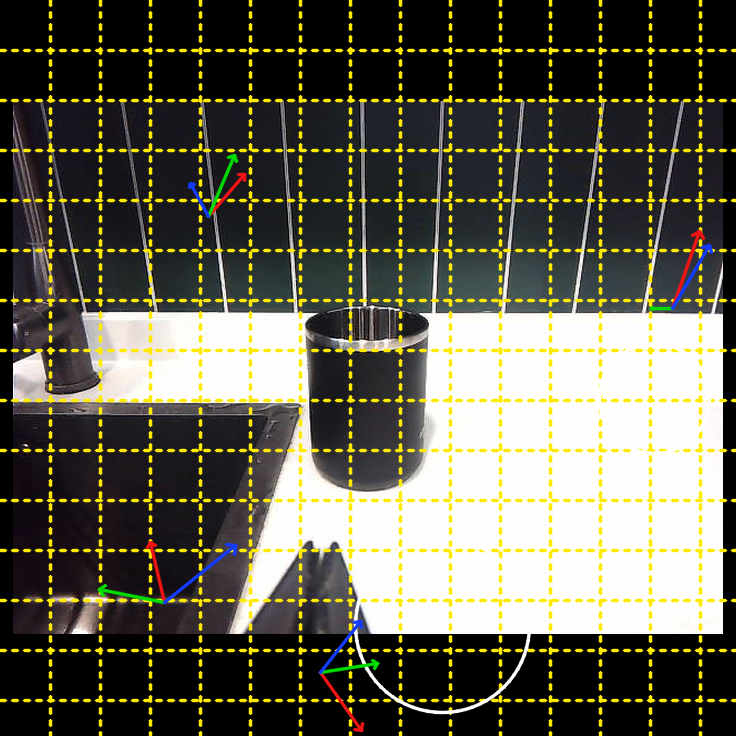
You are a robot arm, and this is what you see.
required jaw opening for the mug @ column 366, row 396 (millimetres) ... 80
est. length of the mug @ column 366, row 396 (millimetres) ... 134
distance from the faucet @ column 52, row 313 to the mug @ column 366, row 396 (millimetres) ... 330
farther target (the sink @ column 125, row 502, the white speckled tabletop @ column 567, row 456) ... sink
